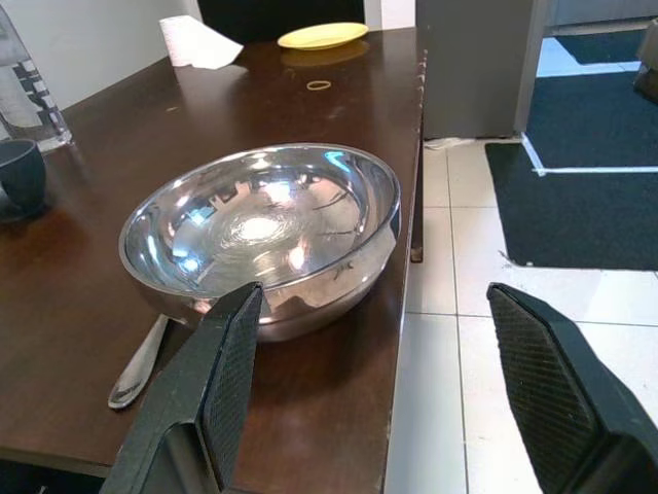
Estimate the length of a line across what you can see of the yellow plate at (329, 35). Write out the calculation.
Real size ≈ 20.3 cm
Edge pixels: (278, 44), (368, 29)
Size in pixels = √((368 - 278)² + (44 - 29)²) = 91 px
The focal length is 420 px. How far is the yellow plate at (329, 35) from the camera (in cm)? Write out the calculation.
Distance from the camera = focal length × real size / size in pixels = 420 × 20.3 / 91 = 93.7 cm
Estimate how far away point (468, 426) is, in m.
0.85
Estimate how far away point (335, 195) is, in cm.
29.5
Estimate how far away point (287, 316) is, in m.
0.20
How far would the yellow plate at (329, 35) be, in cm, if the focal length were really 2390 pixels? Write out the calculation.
Distance from the camera = focal length × real size / size in pixels = 2390 × 20.3 / 91 = 533.2 cm
